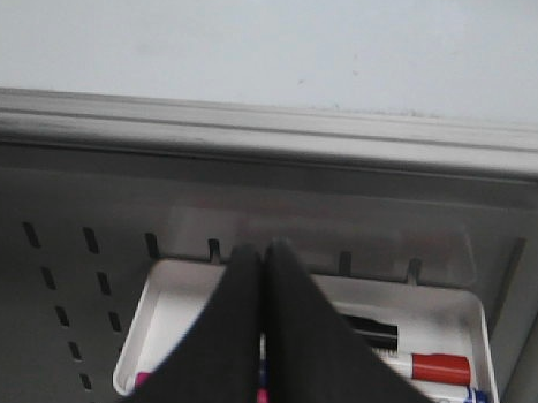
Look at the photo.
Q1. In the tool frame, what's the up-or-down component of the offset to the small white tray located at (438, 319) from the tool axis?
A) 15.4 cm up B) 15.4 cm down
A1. B

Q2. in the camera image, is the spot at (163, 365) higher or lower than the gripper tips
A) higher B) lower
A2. B

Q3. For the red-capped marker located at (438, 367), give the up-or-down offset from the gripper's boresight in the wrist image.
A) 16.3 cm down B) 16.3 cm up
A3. A

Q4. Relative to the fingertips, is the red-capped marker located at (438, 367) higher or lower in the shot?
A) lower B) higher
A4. A

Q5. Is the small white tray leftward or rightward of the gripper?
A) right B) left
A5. A

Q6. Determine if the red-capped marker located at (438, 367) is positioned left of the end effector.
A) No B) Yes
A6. A

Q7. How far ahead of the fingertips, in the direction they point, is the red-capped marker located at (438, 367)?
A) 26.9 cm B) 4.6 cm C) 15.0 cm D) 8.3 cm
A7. C

